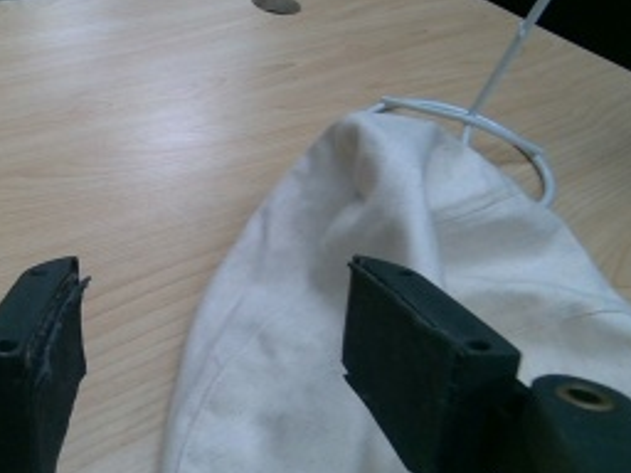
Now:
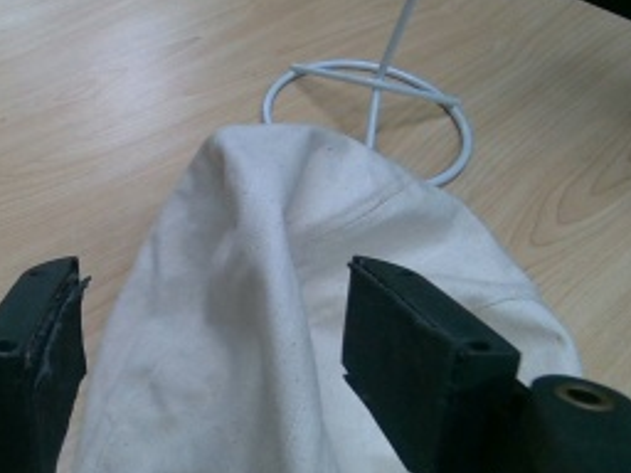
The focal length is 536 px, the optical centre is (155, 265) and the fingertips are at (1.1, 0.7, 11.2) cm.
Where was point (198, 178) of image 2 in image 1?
[316, 161]
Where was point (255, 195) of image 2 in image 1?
[395, 162]
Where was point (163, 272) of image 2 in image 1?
[272, 243]
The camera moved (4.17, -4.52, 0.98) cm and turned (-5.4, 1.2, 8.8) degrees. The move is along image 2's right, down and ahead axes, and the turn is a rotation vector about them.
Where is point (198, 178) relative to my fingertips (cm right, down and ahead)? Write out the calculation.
Match in image 1: (316, 161)
Lens distortion: small
With the camera's turn undone = (316, 161) rotated by (5.4, -1.2, -8.8) degrees = (286, 85)
Parallax in y = 85 - 178 = -93 px
Pixels from centre = 85 - 265 = -180 px
Depth = (focal length * move down - pixels from centre * move ahead) / parallax = (536 * (-4.52) - (-180) * 0.98) / (-93) = (-2422.72 - (-176.4)) / (-93) = -2246.32 / (-93) = 24.2 cm
Right of the camera = (x - centre x) * depth / focal length = (198 - 155) * 24.2 / 536 = 1.9 cm
Down from the camera = (y - centre y) * depth / focal length = (178 - 265) * 24.2 / 536 = -3.9 cm
Offset = (right, down, depth) - fingertips = (1.9, -3.9, 24.2) - (1.1, 0.7, 11.2) = (0.8, -4.6, 13.0) cm
Between the fingers? no
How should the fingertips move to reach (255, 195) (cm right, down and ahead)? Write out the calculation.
Match in image 1: (395, 162)
Lens distortion: small
With the camera's turn undone = (395, 162) rotated by (5.4, -1.2, -8.8) degrees = (365, 74)
Parallax in y = 74 - 195 = -121 px
Pixels from centre = 74 - 265 = -191 px
Depth = (focal length * move down - pixels from centre * move ahead) / parallax = (536 * (-4.52) - (-191) * 0.98) / (-121) = (-2422.72 - (-187.18)) / (-121) = -2235.54 / (-121) = 18.5 cm
Right of the camera = (x - centre x) * depth / focal length = (255 - 155) * 18.5 / 536 = 3.5 cm
Down from the camera = (y - centre y) * depth / focal length = (195 - 265) * 18.5 / 536 = -2.4 cm
Offset = (right, down, depth) - fingertips = (3.5, -2.4, 18.5) - (1.1, 0.7, 11.2) = (2.4, -3.1, 7.3) cm
Between the fingers? no
